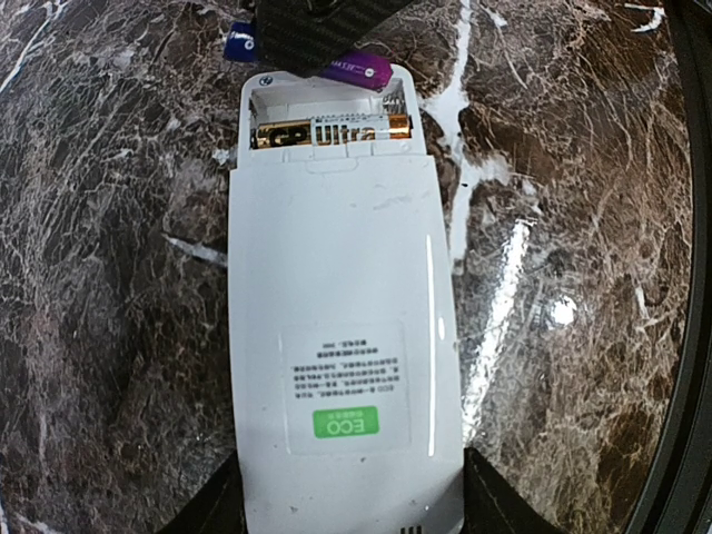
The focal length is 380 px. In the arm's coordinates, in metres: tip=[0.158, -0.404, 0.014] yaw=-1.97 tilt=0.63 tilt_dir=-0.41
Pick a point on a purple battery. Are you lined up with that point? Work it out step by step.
Purple battery: at (362, 69)
Where the gripper would land if it went straight down: (355, 470)
Gap right in the image ≈ 0.004 m
Gap up in the image ≈ 0.101 m
Image right, in the arm's axes = (cos(yaw), sin(yaw)) = (cos(-1.97), sin(-1.97)) = (-0.389, -0.921)
Image up, in the arm's axes = (-sin(yaw), cos(yaw)) = (0.921, -0.389)
Move = gap right · image right + gap up · image up = 0.004 · (-0.389, -0.921) + 0.101 · (0.921, -0.389) = (0.091, -0.043) m
Target = tip + move = (0.158, -0.404) + (0.091, -0.043) = (0.249, -0.447) m
Distance to move = √(0.091² + (-0.043)²) = 0.101 m
Lined up (within 0.02 m)? 0.101 ≥ 0.02, so no
